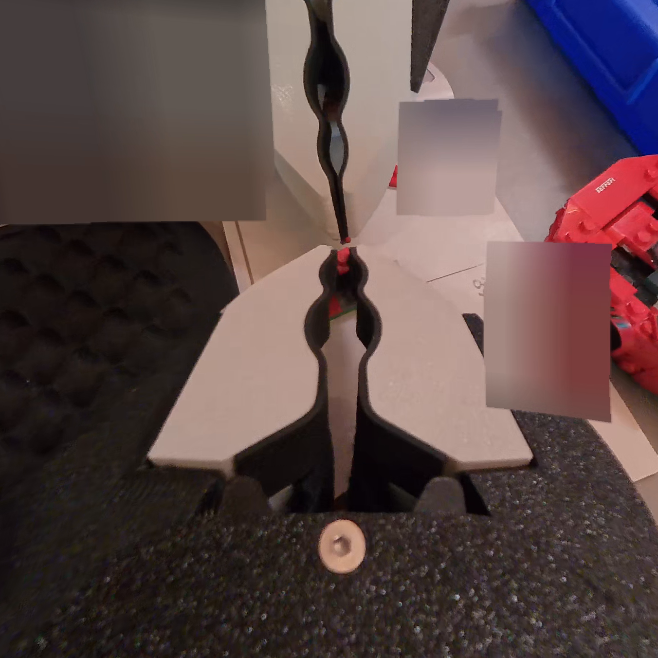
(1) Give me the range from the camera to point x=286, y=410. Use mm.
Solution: Approximately 75 mm
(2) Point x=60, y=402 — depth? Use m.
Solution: Approximately 0.136 m
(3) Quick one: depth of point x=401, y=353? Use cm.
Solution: Approximately 8.4 cm
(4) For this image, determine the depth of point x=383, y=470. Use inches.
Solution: Approximately 3.1 in
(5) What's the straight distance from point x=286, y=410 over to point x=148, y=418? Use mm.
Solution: Approximately 24 mm
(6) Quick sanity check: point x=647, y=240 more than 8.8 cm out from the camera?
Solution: Yes
